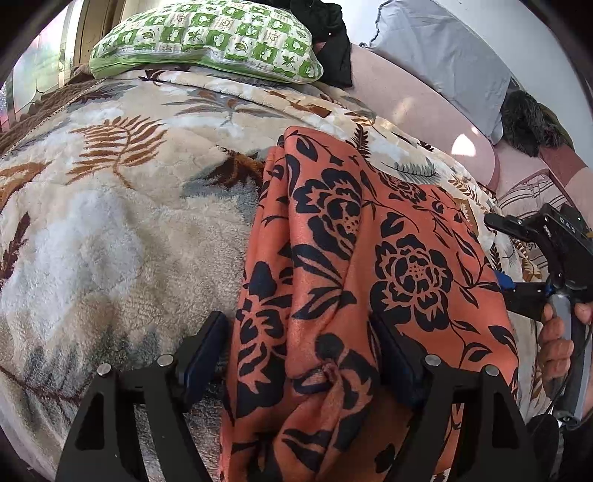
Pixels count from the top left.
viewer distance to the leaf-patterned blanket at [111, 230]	104 millimeters
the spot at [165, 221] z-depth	129 millimeters
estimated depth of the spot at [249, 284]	104 millimeters
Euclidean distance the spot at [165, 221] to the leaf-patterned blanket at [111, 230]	38 millimeters
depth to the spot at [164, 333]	95 millimeters
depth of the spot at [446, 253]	156 millimeters
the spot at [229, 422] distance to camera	75 millimeters
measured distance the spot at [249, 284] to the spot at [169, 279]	49 millimeters
